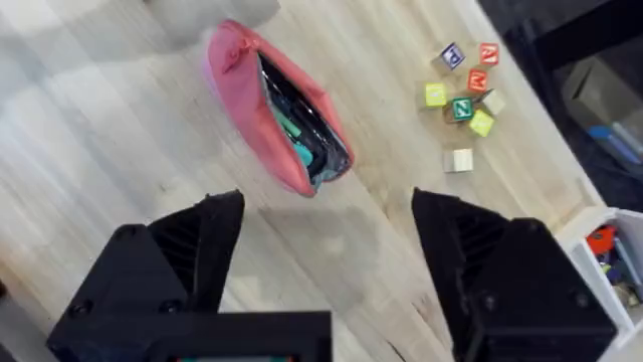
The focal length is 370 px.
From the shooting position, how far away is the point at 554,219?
58.5 centimetres

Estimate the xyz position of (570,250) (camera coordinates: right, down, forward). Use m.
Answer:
(0.363, 0.111, 0.546)

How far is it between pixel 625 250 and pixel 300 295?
49.1 centimetres

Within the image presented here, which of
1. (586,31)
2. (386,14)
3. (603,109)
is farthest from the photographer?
(603,109)

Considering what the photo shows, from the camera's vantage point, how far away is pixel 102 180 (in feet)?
1.453

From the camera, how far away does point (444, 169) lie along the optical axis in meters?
0.542

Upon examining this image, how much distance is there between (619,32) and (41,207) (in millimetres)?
1576

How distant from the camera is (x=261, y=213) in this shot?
48.3 cm

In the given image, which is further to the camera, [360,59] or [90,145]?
[360,59]

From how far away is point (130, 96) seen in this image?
452 mm

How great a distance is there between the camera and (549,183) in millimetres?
584

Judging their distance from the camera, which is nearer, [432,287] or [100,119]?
[100,119]

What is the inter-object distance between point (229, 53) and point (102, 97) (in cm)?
17.4

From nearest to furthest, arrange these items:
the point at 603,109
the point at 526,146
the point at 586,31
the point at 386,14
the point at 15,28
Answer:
the point at 15,28 < the point at 386,14 < the point at 526,146 < the point at 586,31 < the point at 603,109

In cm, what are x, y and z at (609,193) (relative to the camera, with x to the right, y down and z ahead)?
(128.7, 8.0, 166.7)

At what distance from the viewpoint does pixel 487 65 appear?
0.535 metres

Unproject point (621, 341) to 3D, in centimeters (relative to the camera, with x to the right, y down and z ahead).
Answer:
(45.3, 25.4, 56.4)

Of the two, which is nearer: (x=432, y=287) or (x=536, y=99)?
(x=432, y=287)

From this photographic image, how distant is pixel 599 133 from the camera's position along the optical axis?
1.602 meters

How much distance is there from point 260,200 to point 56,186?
0.779 feet

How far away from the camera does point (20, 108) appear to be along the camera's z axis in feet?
1.396

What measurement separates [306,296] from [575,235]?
0.411 metres

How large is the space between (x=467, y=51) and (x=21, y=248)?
0.641m
